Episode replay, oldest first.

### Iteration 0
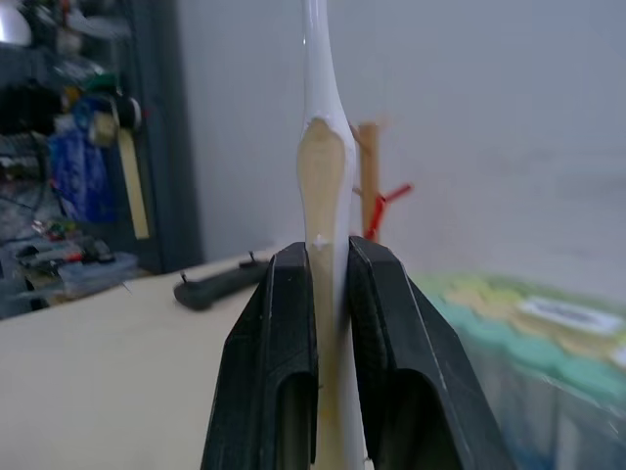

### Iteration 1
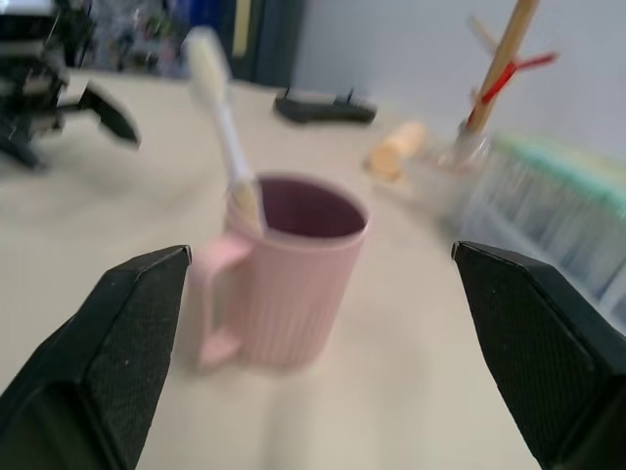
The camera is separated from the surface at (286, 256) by 7.2 inches.
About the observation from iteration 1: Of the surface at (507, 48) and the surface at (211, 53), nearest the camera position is the surface at (211, 53).
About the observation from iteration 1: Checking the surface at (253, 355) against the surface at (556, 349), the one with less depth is the surface at (556, 349).
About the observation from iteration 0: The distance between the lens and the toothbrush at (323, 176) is 3.5 inches.
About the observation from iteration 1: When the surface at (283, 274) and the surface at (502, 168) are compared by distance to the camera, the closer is the surface at (283, 274).
